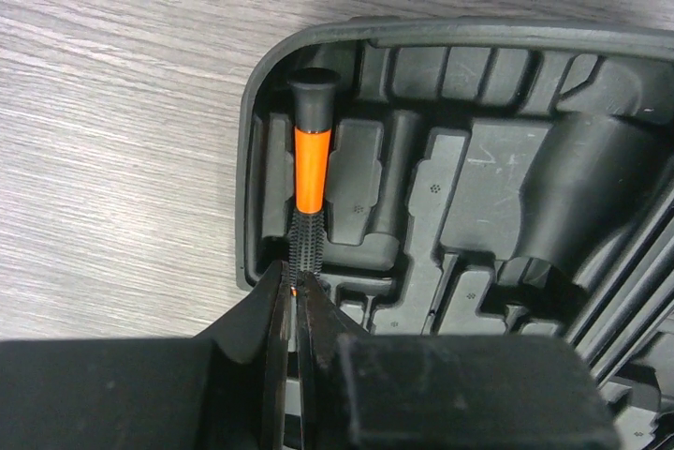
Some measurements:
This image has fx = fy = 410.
- Down or up in the picture: which way must the orange-black screwdriver at (x=314, y=82) go to end up at the case at (x=509, y=206)?
- Down.
- Quick check: is the case at (x=509, y=206) to the left of the end effector? Yes or no?
- No.
- Quick one: in the image, is the orange-black screwdriver at (x=314, y=82) right of the case at (x=509, y=206) or left of it?
- Left.
- Can you tell me whether moving the gripper 0.92cm forward would leave its fingertips short of the orange-black screwdriver at (x=314, y=82)? Yes or no?
- Yes.
